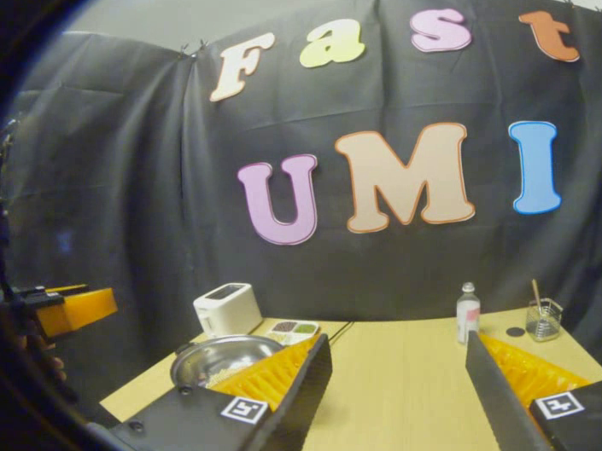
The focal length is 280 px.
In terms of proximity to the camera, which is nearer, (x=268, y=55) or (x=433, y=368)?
(x=433, y=368)

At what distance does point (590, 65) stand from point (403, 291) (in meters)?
1.11

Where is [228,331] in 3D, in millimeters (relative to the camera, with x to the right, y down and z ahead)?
(-243, 348, 759)

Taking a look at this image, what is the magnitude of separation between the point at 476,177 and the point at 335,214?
0.42 meters

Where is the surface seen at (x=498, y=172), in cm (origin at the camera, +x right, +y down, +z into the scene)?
(51.9, -17.1, 58.4)

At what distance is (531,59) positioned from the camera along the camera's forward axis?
464 millimetres

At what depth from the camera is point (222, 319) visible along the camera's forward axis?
74.9cm

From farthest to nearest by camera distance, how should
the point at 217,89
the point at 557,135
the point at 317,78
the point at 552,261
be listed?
the point at 217,89 > the point at 317,78 > the point at 552,261 > the point at 557,135

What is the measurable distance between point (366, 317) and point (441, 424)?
0.51 metres

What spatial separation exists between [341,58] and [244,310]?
0.96 metres

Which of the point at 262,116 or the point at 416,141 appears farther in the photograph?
the point at 262,116

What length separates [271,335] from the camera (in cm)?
79.0

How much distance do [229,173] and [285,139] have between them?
246 mm

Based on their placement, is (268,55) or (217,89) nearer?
(268,55)

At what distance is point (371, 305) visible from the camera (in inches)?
31.55

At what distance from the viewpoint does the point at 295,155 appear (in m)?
0.82

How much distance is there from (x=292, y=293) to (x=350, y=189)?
43.1cm

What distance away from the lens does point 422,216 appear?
2.263 ft

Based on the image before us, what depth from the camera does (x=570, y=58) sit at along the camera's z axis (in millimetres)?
389

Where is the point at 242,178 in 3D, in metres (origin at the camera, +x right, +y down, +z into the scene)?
(-0.202, -0.172, 0.896)

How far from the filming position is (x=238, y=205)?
0.93 m

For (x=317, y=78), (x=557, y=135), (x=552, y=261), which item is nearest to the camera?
(x=557, y=135)

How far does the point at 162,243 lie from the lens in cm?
97.1
